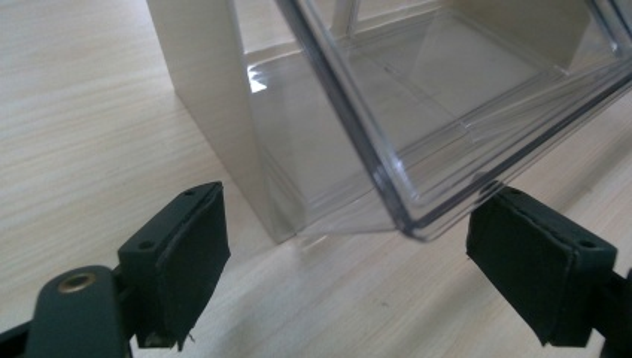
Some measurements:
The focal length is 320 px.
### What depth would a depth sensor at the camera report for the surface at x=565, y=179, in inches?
About 7 in.

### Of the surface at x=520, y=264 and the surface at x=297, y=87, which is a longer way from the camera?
The surface at x=297, y=87.

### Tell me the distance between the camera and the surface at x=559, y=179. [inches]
About 7 in.

